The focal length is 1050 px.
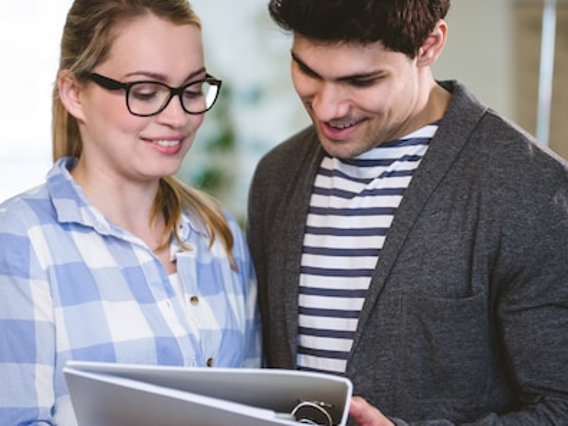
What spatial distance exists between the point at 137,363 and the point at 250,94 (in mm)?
4972

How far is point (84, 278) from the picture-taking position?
157 centimetres

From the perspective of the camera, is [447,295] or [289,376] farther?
[447,295]

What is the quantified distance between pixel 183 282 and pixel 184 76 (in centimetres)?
33

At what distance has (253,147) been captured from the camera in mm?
6500

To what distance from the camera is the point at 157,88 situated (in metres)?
1.63

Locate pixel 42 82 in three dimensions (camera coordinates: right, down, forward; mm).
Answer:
(-1528, -824, 6631)

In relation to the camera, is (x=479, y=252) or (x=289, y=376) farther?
(x=479, y=252)

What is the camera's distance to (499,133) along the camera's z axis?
172cm

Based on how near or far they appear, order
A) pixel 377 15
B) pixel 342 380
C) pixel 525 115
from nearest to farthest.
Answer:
pixel 342 380
pixel 377 15
pixel 525 115

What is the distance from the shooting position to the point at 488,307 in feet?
5.45

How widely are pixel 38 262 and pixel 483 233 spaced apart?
679 mm

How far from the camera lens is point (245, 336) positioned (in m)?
1.81

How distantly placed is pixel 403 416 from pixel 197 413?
1.63 feet

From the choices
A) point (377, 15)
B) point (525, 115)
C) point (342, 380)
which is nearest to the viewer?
point (342, 380)

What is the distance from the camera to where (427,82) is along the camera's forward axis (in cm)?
180

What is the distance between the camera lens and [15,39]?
657cm

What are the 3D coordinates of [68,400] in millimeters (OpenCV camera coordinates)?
(-315, 274, 1521)

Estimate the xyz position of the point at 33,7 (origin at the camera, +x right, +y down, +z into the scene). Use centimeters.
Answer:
(-157, -128, 658)

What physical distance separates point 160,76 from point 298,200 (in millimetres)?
388

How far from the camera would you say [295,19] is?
164 centimetres

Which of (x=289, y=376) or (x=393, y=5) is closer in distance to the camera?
(x=289, y=376)

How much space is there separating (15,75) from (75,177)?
508 cm
